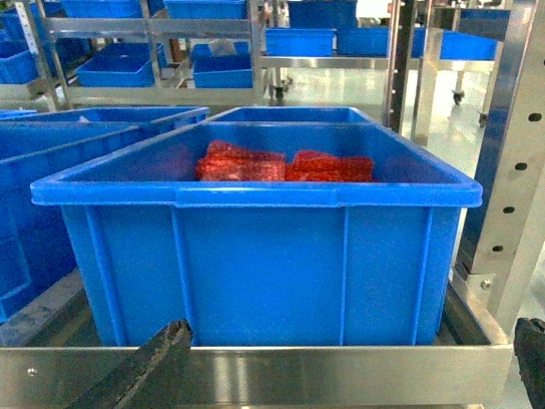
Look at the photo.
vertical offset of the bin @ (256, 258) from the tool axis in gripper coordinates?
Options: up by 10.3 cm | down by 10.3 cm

down by 10.3 cm

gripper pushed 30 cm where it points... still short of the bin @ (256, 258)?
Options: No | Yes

No

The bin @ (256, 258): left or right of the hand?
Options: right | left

left

